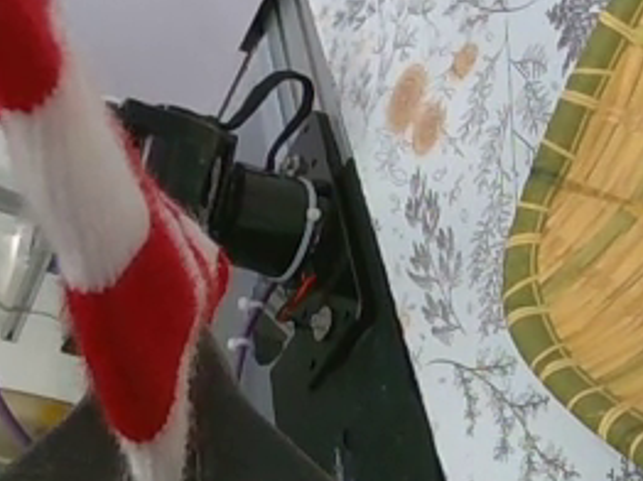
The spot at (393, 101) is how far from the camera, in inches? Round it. 22 in
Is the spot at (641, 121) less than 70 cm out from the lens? yes
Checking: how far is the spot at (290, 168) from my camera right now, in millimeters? 659 mm
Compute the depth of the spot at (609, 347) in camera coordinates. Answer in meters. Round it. 0.31 m
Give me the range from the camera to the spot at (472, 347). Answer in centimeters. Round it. 42 cm
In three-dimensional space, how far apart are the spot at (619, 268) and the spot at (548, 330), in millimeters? 30 mm
